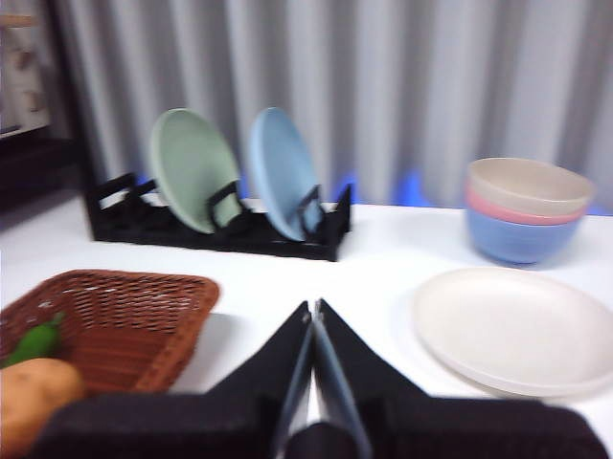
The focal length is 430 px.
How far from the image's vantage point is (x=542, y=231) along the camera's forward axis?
0.527 meters

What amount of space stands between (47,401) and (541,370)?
0.409 metres

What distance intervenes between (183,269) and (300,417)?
545 mm

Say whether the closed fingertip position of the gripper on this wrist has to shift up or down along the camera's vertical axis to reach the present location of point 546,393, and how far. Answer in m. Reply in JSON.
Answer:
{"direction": "down", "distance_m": 0.104}

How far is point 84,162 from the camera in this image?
90.8 cm

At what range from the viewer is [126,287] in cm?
46.3

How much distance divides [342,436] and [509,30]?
2.415 feet

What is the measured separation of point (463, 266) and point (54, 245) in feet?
2.069

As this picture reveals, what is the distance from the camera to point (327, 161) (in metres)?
0.797

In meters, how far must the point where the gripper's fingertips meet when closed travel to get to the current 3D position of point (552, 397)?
0.341

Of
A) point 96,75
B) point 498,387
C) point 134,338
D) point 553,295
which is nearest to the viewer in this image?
point 498,387

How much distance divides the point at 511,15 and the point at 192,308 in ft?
2.042

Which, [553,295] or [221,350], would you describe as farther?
[553,295]

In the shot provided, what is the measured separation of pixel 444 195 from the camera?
0.791m

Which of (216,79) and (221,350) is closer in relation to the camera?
(221,350)

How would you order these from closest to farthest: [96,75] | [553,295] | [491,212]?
[553,295]
[491,212]
[96,75]

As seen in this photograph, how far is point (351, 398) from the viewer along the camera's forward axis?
7.8 cm

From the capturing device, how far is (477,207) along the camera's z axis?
0.570m

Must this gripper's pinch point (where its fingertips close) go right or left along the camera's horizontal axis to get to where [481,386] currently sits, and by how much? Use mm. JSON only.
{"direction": "right", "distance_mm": 149}

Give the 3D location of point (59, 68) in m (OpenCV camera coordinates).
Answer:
(-0.472, -0.298, 0.805)

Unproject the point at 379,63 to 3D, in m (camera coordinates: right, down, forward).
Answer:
(0.107, -0.270, 0.708)

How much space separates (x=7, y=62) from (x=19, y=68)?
0.027 meters

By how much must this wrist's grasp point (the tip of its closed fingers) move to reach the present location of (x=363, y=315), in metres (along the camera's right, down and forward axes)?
(0.056, 0.071, 0.376)

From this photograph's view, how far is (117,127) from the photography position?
87.1cm

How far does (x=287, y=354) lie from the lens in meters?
0.094

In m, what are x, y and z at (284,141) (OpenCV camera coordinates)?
(-0.046, -0.137, 0.676)
